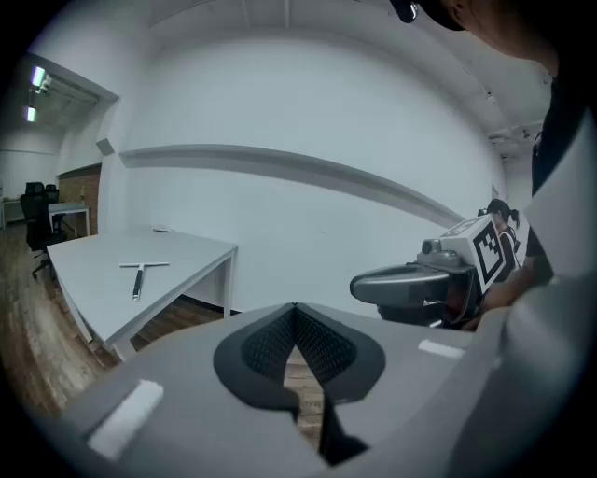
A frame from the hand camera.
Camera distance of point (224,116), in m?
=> 0.794 m
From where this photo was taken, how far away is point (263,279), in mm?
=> 1169 mm
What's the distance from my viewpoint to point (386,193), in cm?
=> 107.5 cm
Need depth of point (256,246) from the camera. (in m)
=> 1.117 m
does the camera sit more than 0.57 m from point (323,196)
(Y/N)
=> Y
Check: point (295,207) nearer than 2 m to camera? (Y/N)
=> Y
